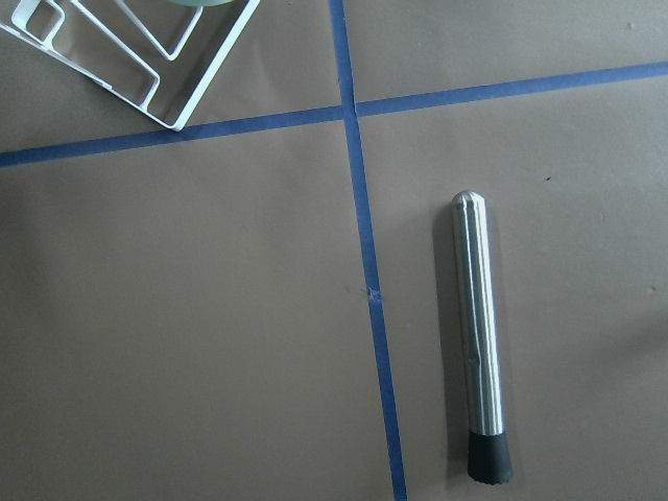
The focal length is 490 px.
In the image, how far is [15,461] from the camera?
0.359 metres

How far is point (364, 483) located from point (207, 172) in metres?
0.259

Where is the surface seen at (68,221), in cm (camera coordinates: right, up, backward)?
(-19.0, 2.3, -34.7)

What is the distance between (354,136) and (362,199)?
0.046 m

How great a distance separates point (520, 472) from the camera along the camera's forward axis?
36.9 cm

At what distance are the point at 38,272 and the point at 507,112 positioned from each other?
0.356 meters

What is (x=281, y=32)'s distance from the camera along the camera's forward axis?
1.111 ft

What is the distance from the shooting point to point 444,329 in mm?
359

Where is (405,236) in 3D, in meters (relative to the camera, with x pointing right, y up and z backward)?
(0.052, 0.012, -0.353)

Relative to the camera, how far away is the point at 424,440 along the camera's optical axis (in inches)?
14.39

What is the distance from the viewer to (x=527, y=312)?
0.359 metres

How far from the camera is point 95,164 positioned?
34.4cm

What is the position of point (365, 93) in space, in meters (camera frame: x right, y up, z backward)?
(0.022, 0.113, -0.343)

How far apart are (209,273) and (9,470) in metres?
0.211

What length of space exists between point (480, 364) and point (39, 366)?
1.051 ft

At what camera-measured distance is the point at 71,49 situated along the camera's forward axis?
336 millimetres

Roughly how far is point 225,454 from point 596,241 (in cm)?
31.6

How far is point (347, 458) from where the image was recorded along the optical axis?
14.39 inches
